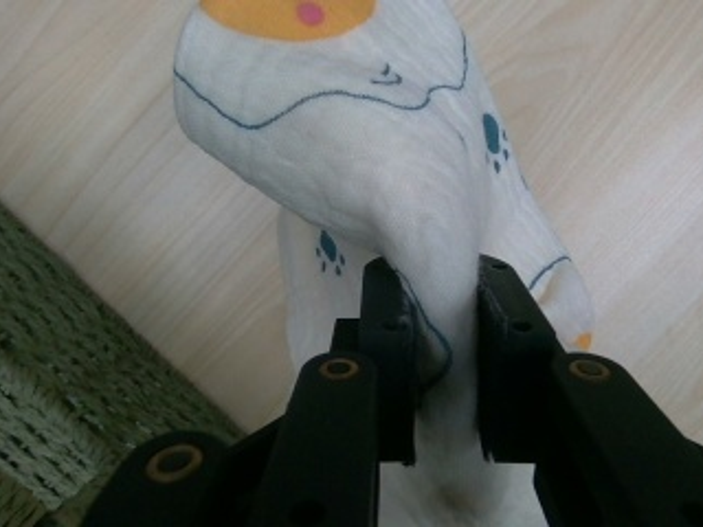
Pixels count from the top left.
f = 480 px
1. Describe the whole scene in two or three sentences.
A black two-fingered gripper is pinching a thin white cloth printed with blue paw prints, blue lines and patches of orange. Beneath it is a pale surface with a wood-grain look. A green woven object sits at the lower left.
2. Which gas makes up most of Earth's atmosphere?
Nitrogen
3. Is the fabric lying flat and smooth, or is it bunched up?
Bunched up
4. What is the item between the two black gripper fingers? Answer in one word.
Cloth
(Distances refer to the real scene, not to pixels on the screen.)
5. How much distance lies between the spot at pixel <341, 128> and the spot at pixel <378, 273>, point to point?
around 3.0 cm
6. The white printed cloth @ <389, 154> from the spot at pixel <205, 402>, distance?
around 19.3 cm
